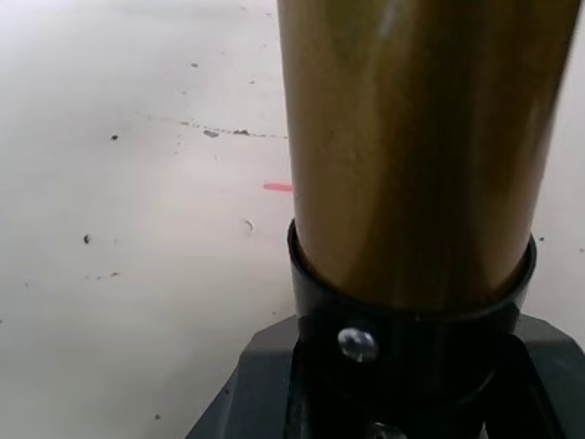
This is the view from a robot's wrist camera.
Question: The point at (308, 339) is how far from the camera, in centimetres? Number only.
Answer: 7.5

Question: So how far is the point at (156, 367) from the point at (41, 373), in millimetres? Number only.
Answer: 20

